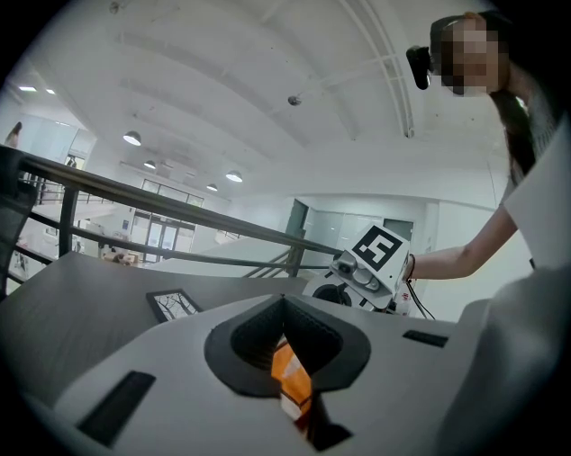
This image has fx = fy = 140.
**Which is the more distant of pixel 214,254 and pixel 322,245?**
Pixel 214,254

**From the camera's point of view, which is nearer: pixel 312,162 or pixel 172,188?**
Pixel 312,162

**What is the depth value of pixel 309,225?**
4.95 m

**Give me the range from the camera to pixel 254,135.**
3.24 m

